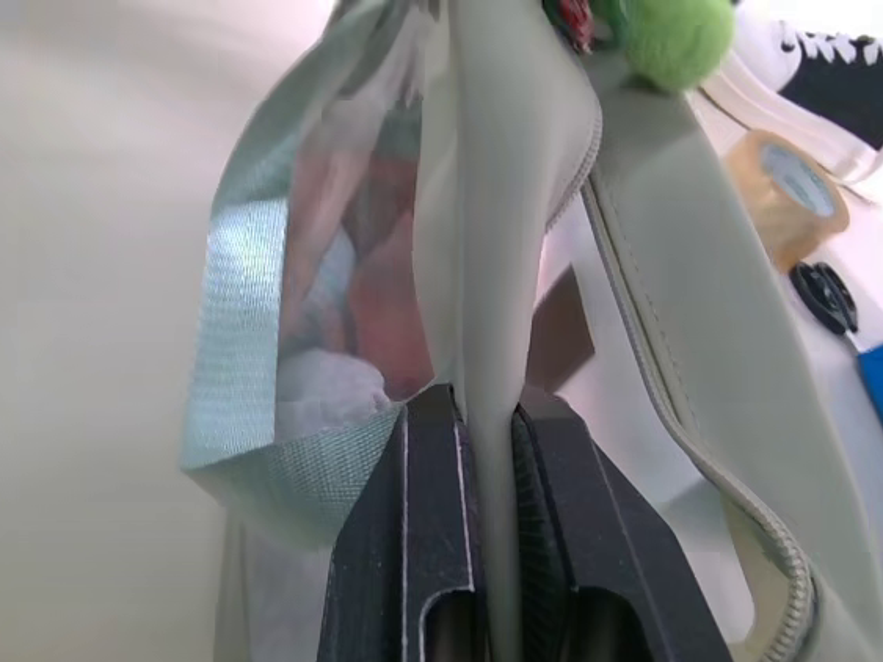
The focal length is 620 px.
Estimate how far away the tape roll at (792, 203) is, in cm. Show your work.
Real span ≈ 10.1 cm
Edges: (749, 132), (818, 246)
Span in the image = √((818 − 749)² + (246 − 132)²) = 133 px
Depth = focal length × real span ÷ span in the image = 620 × 10.1 ÷ 133 = 47.1 cm
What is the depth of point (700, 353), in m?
0.114
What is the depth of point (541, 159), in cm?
10.1
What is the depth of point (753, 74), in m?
0.546
